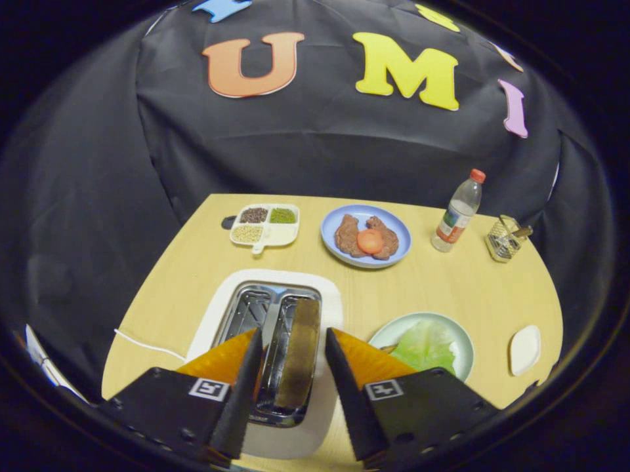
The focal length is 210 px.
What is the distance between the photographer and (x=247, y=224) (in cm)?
46.9

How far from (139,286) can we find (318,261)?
68.0cm

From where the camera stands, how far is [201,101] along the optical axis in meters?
0.442

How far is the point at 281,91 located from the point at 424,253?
634mm

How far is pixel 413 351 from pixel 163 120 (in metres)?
0.929

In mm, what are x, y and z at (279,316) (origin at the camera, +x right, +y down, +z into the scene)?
(-29, 79, 166)

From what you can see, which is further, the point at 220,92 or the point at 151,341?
the point at 220,92

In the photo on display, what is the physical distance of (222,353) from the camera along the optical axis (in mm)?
91

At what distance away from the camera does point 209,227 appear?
0.478 m

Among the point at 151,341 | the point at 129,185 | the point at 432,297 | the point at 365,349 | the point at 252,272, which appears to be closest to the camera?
the point at 365,349

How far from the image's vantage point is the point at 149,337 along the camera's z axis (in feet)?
0.790

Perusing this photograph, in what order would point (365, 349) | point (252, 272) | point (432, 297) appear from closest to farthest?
point (365, 349) → point (252, 272) → point (432, 297)

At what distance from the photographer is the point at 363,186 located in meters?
0.697

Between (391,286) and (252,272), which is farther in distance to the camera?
(391,286)

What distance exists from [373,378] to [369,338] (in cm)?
25.2

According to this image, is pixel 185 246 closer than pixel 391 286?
No

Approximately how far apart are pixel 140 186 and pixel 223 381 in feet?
2.429

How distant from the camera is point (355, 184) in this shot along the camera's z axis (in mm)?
692

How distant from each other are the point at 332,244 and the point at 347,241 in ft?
0.107

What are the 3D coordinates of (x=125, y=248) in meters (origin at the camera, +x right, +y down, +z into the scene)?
(-0.624, 0.042, 0.483)

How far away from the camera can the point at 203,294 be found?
0.334 metres

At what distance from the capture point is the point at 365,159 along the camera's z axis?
631 mm

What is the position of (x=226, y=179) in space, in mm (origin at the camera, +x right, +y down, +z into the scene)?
(-300, -227, 659)
